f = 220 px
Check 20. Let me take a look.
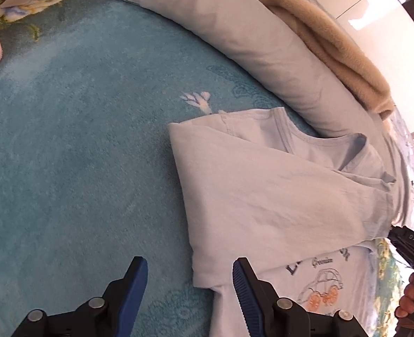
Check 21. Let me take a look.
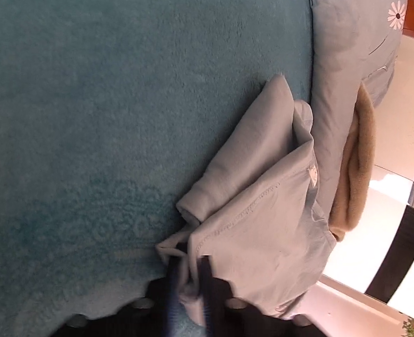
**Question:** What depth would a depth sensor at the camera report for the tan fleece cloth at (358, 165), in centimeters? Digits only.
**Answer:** 38.8

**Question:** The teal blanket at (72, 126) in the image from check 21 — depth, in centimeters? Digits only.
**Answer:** 9.0

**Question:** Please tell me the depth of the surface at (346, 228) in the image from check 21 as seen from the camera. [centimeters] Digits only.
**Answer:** 44.3

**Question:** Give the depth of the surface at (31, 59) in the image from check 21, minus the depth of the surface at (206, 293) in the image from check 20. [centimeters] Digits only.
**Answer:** -9.7

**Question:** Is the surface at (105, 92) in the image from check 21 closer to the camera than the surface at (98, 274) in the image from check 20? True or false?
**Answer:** True

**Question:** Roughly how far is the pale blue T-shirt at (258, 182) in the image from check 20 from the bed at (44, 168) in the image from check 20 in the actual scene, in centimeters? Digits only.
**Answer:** 18.6

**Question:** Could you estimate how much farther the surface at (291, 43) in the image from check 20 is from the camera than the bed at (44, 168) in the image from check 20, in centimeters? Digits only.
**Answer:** 11.4

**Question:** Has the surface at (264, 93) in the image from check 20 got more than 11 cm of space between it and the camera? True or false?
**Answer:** True

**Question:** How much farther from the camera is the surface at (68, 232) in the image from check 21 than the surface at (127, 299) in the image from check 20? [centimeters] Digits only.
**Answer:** 2.5

